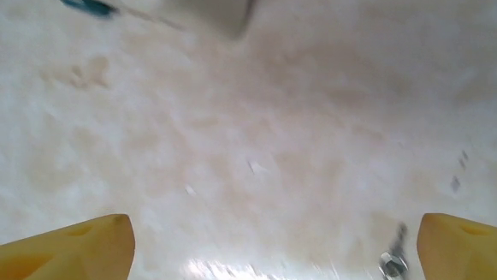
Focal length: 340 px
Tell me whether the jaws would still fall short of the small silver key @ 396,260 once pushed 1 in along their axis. Yes.
